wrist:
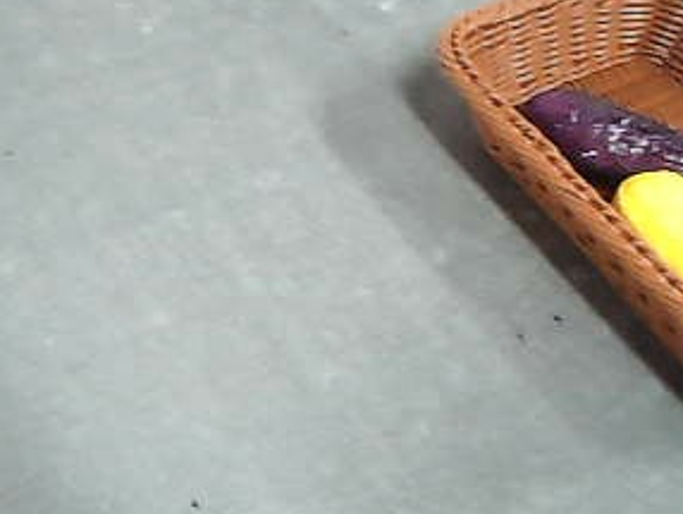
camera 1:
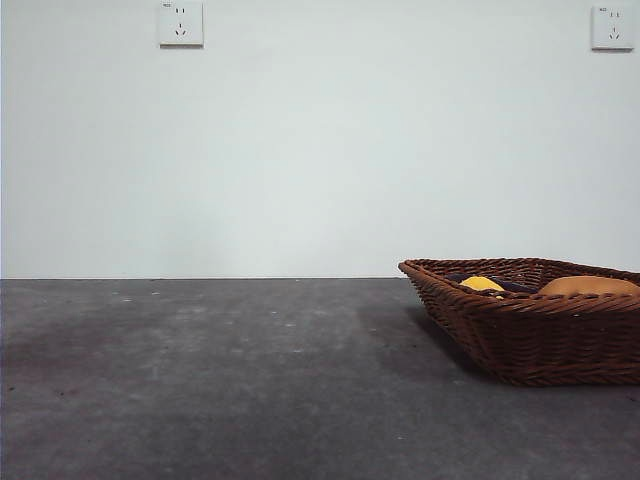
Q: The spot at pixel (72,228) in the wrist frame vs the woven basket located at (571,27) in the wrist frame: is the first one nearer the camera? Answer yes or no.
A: Yes
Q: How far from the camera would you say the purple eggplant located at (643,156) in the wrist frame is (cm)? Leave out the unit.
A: 59.1
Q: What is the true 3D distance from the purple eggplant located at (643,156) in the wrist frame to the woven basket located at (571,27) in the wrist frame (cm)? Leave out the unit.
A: 10.4
